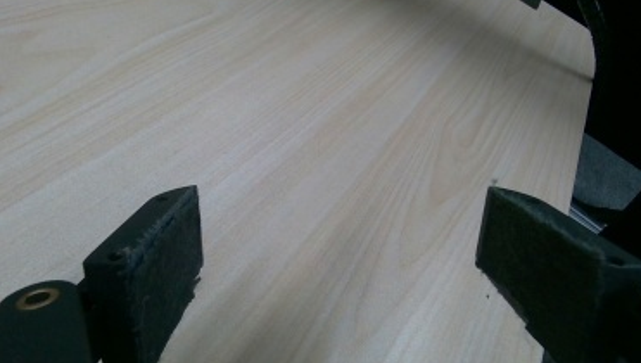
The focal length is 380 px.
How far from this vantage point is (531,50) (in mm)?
326

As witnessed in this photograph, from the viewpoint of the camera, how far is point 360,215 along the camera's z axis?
0.17 meters

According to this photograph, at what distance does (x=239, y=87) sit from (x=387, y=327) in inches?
5.12

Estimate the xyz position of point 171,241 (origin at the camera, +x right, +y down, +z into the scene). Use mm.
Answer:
(-31, 12, 76)

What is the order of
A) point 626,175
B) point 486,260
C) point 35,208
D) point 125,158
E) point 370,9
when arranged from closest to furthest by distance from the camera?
point 486,260 → point 35,208 → point 125,158 → point 370,9 → point 626,175

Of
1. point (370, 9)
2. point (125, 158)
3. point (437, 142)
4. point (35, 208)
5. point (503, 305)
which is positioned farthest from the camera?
point (370, 9)

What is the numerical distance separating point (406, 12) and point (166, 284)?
0.28m

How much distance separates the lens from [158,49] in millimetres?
182

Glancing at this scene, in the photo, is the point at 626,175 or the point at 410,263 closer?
the point at 410,263

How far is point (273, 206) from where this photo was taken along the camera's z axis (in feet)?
0.51

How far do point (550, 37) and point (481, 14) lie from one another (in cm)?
7.8

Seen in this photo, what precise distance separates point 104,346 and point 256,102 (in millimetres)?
139

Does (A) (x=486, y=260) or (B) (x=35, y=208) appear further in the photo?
(B) (x=35, y=208)

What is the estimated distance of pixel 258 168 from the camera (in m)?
0.16

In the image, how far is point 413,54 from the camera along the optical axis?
0.850 ft

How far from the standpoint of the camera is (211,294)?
0.417 ft

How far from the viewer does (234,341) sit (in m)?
0.12

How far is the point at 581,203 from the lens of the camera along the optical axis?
1233 mm

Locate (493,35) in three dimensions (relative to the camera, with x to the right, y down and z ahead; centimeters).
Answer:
(14.5, -12.3, 31.9)

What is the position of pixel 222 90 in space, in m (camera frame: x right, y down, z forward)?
(-0.048, -0.044, 0.181)

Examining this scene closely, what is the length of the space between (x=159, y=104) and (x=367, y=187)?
0.10 metres

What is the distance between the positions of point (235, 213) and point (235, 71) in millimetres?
83

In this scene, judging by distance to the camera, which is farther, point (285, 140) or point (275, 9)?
point (275, 9)
